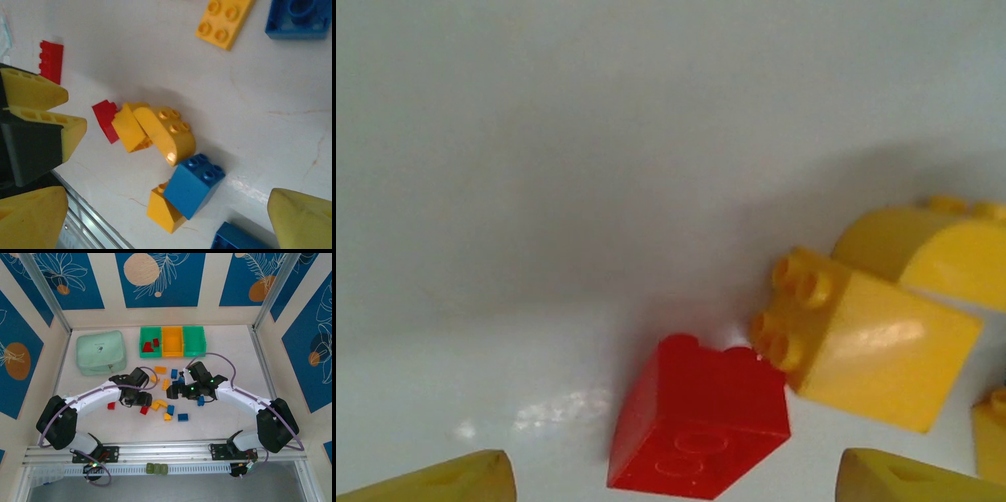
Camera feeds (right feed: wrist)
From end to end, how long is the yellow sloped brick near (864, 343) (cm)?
4.9
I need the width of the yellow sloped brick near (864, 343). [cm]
3.1
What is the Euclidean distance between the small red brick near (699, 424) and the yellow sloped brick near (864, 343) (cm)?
4.2
